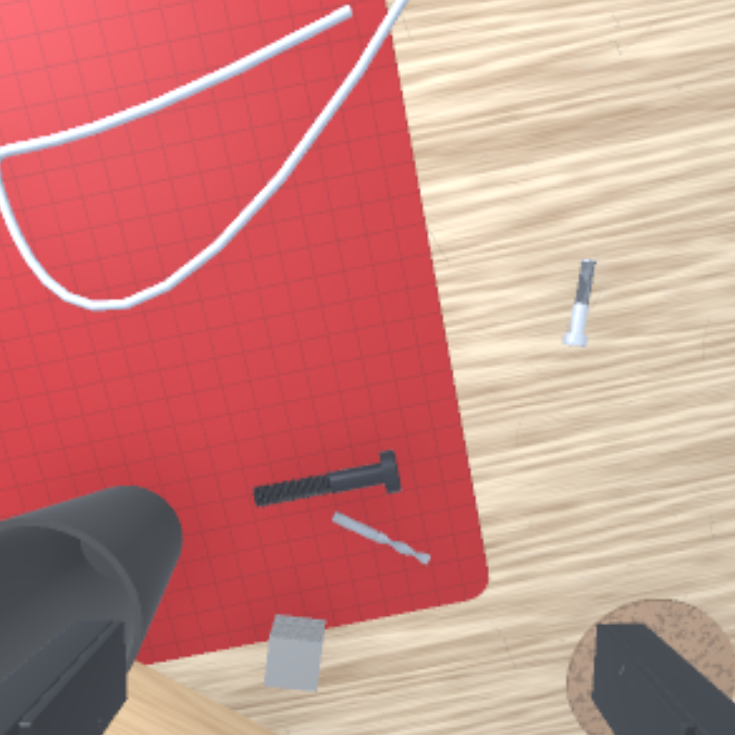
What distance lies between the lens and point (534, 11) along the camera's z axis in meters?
0.355

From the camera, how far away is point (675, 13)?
0.355 meters

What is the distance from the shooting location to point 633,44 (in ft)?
1.168

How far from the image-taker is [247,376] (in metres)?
0.361

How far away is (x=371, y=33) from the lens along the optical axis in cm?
35.4

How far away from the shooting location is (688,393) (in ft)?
1.195

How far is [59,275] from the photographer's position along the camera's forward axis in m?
0.358

